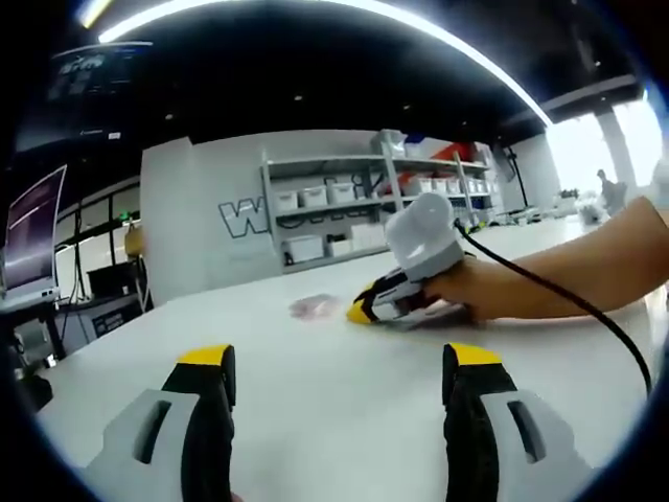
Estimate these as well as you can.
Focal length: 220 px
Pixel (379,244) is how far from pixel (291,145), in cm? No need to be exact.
185 cm.
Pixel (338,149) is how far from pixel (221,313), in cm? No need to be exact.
319 cm.
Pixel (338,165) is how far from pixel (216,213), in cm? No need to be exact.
168 cm.
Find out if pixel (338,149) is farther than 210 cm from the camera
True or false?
True.
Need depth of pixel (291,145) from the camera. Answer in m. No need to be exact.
2.86 m.
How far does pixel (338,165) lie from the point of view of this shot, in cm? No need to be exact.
278 cm.
